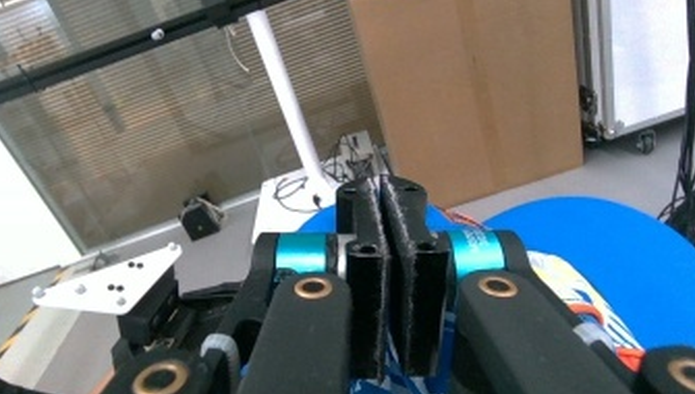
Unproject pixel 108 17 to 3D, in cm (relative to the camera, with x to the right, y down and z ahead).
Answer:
(-111.8, -84.1, 206.1)

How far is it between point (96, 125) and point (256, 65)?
0.890 metres

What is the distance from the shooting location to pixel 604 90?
173.2cm

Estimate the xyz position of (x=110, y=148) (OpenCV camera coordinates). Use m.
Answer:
(-1.255, -0.259, 2.339)

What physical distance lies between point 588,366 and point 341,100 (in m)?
2.360

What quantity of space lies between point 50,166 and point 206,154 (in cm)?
83.3

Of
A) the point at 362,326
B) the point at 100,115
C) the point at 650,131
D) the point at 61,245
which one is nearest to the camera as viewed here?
the point at 362,326

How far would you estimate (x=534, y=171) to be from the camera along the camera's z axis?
189.0 centimetres

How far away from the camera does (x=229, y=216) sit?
2.432m

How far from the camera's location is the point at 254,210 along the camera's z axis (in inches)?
94.56

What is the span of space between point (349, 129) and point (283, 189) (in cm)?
47.8

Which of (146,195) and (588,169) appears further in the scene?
(146,195)

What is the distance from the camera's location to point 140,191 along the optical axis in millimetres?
2453

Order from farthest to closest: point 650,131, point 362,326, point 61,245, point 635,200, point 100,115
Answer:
point 61,245, point 100,115, point 650,131, point 635,200, point 362,326

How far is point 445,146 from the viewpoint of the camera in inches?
71.09

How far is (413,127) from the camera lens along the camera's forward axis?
1.764m

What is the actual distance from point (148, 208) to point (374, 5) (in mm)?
1701

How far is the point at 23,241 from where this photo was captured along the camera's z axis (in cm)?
247.2

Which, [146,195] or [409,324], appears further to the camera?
[146,195]

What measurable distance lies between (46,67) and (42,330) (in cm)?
165.7

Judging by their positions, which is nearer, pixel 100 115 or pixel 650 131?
pixel 650 131

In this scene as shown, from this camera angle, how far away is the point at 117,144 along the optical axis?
2.332 metres

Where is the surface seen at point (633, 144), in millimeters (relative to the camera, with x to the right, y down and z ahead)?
(1197, -221, 1926)
